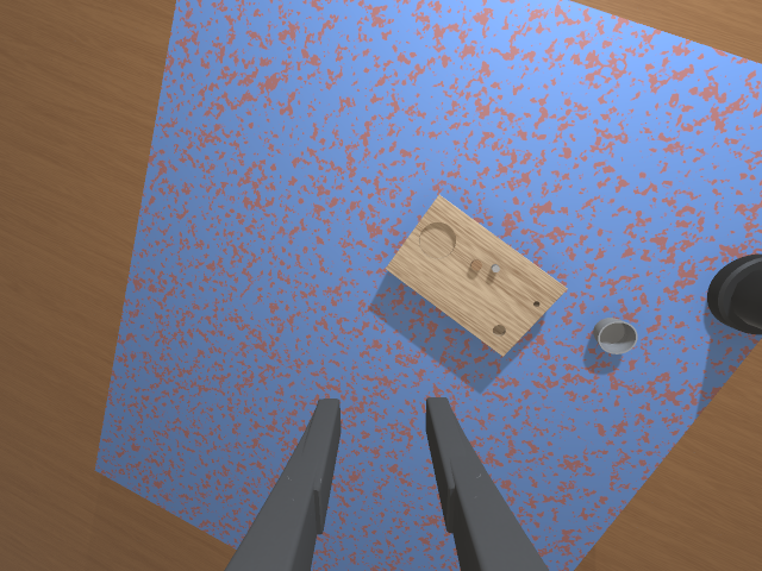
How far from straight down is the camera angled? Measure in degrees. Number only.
17
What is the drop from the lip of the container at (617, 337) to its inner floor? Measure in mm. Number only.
21
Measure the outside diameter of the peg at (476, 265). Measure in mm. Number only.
12
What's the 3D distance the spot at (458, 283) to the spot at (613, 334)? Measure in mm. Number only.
211
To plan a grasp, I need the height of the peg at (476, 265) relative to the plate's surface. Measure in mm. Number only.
8
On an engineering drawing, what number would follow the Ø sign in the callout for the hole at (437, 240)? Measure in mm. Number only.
44
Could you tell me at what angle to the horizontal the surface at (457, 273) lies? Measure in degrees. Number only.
0
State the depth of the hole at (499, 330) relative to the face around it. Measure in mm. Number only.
8
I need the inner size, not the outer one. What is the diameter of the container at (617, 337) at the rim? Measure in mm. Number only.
39
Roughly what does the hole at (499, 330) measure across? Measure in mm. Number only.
15
